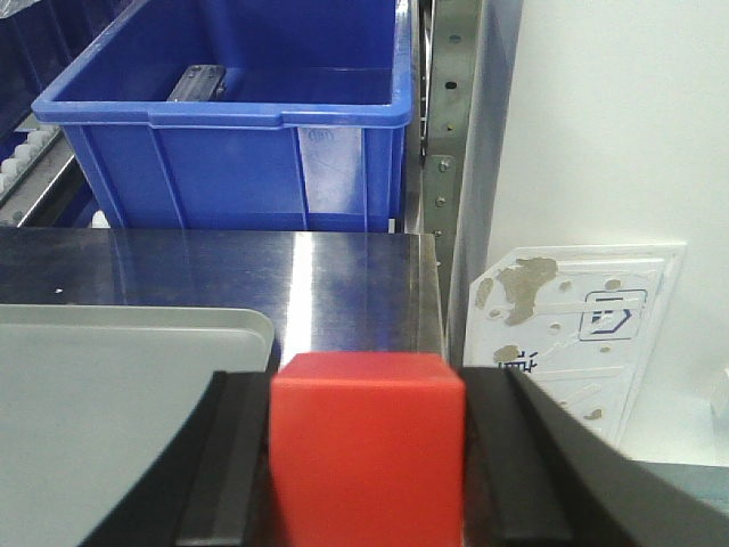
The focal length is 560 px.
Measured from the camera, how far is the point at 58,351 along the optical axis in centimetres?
45.1

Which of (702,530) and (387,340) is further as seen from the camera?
(387,340)

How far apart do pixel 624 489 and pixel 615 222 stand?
829mm

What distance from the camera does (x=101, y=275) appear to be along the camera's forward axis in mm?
535

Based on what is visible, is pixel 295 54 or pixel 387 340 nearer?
pixel 387 340

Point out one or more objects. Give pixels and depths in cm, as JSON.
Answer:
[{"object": "big blue bin", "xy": [228, 137], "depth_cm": 53.2}, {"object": "white panel", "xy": [582, 331], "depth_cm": 94.0}, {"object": "red block", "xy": [367, 429], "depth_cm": 9.2}, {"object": "grey tray", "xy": [103, 386], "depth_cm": 42.2}, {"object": "shiny steel tabletop", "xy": [342, 274], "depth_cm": 53.4}, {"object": "shelf", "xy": [448, 127], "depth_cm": 66.6}]

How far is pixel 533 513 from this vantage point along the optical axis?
7.7 centimetres

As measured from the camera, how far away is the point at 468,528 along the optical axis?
9.3 centimetres

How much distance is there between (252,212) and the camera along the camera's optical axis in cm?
60.0

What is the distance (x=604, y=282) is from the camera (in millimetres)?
888

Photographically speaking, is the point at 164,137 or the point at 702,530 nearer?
the point at 702,530

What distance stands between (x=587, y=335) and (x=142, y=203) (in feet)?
2.35

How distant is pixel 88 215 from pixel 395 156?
0.42 m

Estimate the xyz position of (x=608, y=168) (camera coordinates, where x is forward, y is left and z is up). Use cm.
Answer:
(77.9, -32.9, 11.7)

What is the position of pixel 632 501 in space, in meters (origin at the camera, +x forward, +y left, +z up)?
(0.069, -0.032, -0.030)

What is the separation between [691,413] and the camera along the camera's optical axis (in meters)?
1.07

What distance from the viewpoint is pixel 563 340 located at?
948 mm

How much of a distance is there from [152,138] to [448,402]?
511mm
